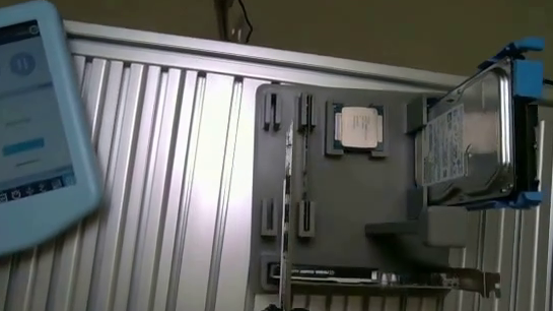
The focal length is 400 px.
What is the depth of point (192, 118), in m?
0.413
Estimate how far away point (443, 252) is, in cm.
40.7
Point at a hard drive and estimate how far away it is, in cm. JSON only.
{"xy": [474, 145], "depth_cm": 30.1}
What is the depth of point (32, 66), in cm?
36.5
